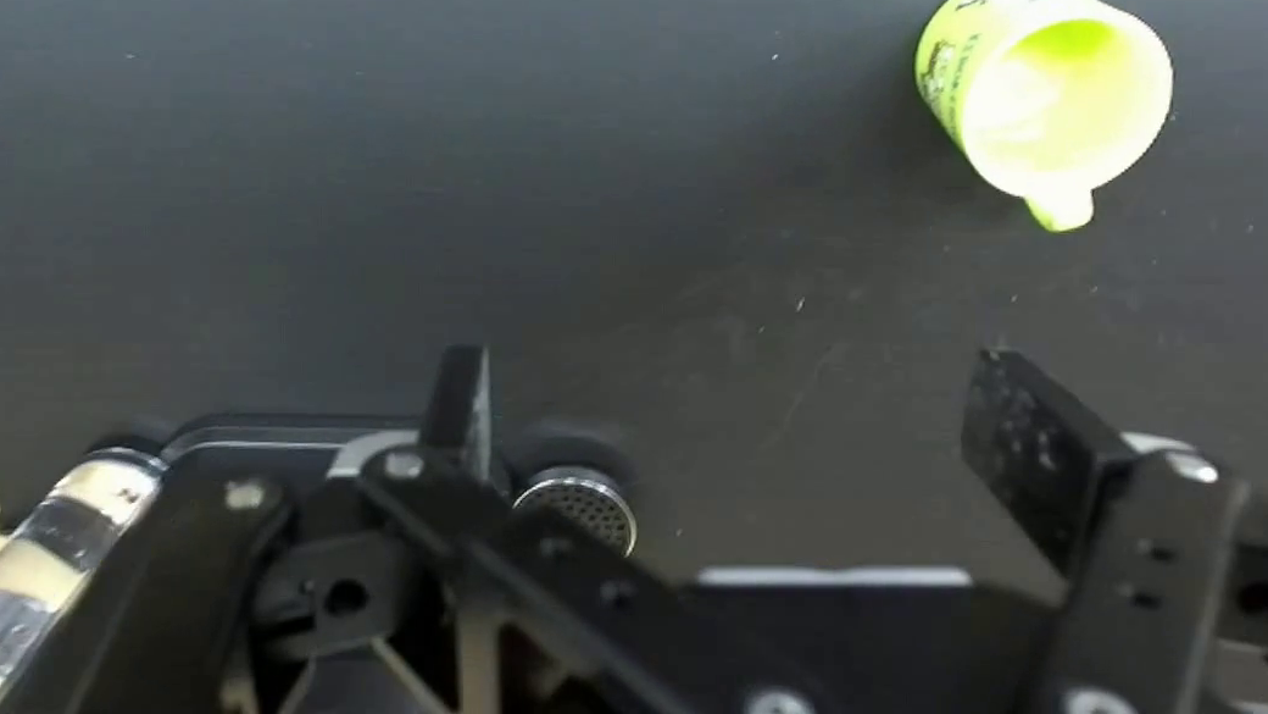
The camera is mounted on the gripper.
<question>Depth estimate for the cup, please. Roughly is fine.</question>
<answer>461 mm</answer>
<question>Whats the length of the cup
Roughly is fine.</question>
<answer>122 mm</answer>
